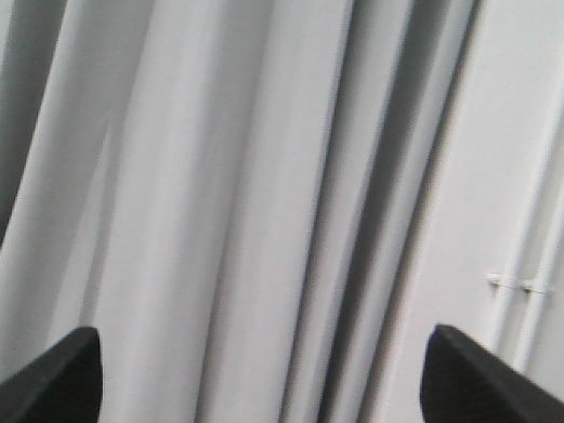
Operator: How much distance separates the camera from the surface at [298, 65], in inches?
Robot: 26.7in.
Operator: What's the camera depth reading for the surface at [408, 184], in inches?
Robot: 28.0in.
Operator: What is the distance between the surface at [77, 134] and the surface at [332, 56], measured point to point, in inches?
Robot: 13.3in.
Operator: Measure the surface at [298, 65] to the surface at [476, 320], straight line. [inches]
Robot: 16.3in.
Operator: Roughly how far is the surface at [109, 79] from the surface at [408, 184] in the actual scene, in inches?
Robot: 16.2in.
